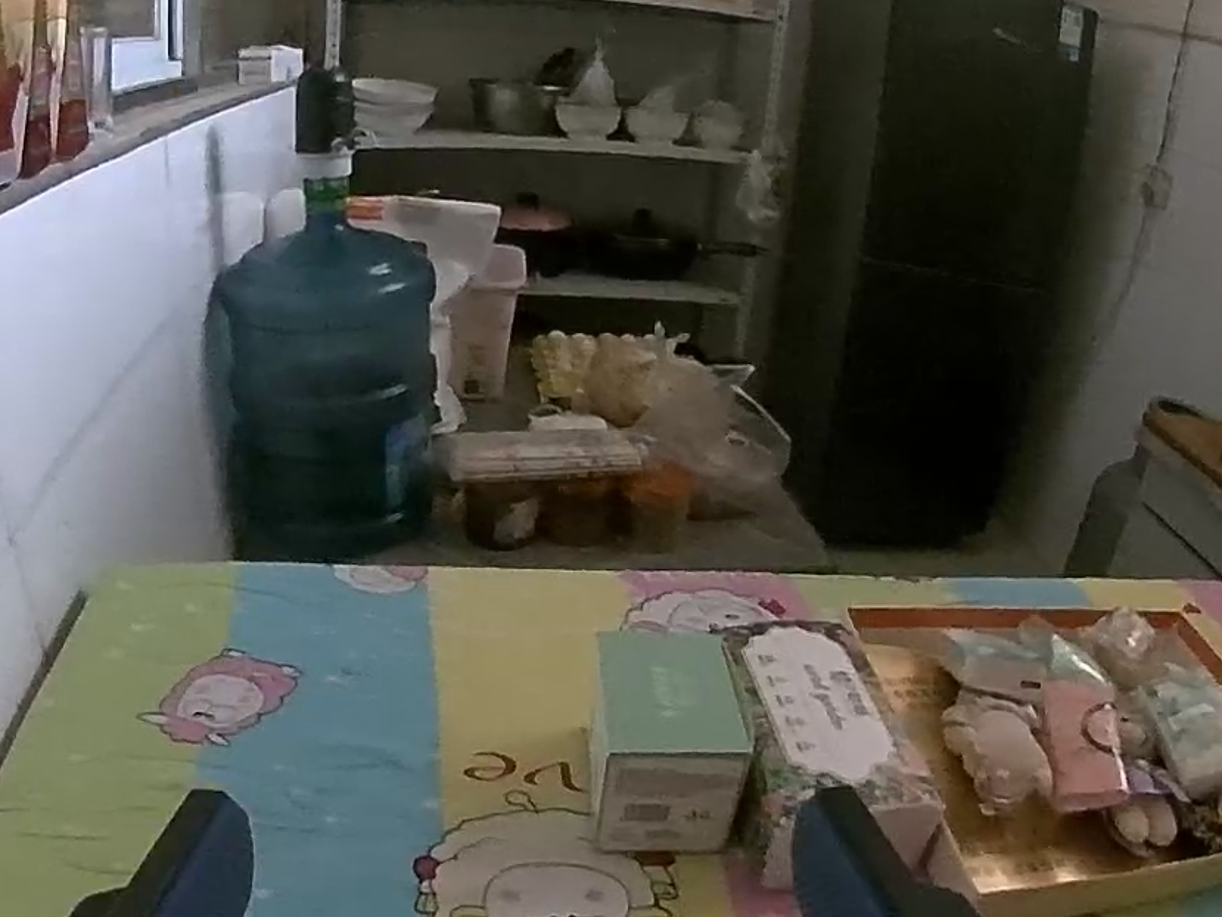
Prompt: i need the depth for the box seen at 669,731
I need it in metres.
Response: 0.391 m

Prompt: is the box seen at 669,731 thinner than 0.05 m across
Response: no

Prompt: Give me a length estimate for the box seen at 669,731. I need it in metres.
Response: 0.104 m

